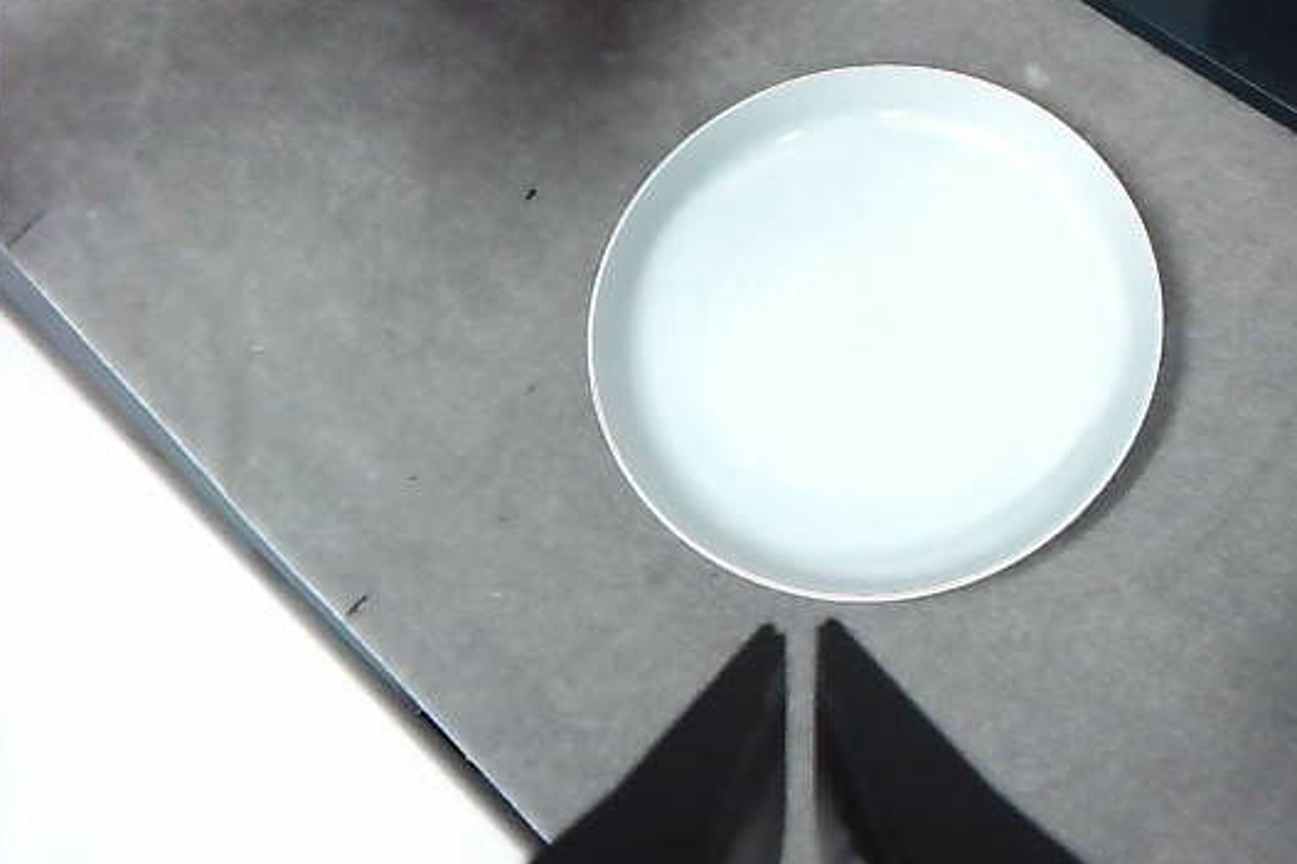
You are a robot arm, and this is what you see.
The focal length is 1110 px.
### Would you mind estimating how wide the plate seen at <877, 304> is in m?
0.18

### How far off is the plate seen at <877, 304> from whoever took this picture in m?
0.37

